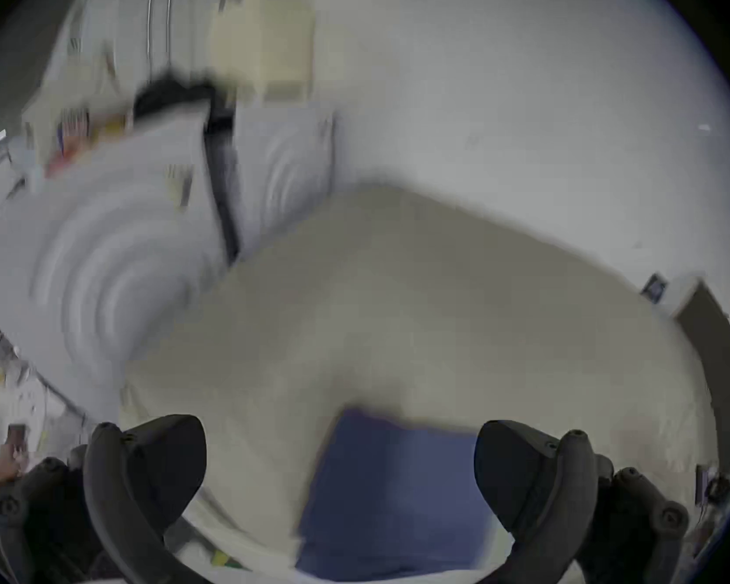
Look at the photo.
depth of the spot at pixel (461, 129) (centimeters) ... 84.3
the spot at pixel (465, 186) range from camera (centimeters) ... 98.0
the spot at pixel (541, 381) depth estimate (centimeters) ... 36.9
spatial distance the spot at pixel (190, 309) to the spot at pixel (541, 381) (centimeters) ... 70.3
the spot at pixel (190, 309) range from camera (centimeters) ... 42.6
